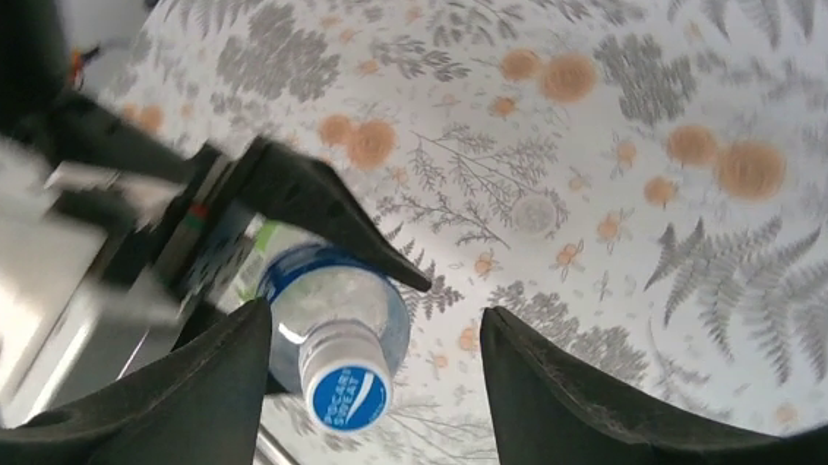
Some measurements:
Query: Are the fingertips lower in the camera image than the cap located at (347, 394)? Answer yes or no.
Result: No
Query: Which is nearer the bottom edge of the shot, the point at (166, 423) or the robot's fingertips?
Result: The point at (166, 423)
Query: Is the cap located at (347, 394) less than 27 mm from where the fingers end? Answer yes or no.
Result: No
